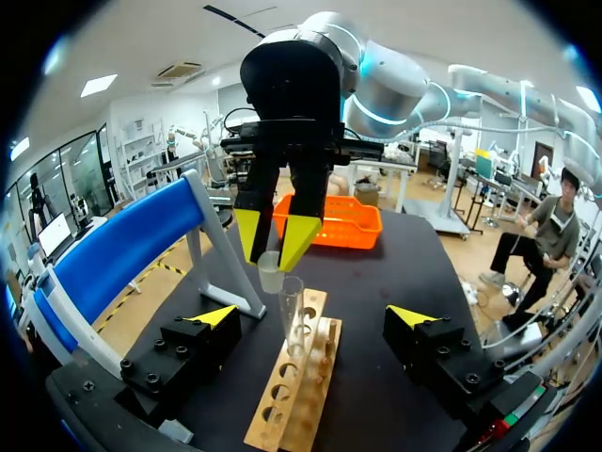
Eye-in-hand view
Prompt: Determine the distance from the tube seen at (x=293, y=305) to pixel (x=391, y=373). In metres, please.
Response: 0.237 metres

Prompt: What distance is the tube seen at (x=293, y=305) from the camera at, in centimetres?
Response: 15.2 centimetres

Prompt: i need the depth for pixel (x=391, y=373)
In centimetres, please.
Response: 24.4 centimetres

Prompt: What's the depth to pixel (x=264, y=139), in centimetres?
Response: 14.3 centimetres

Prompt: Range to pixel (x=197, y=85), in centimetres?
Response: 326.7 centimetres

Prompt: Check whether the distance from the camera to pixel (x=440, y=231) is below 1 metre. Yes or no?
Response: no

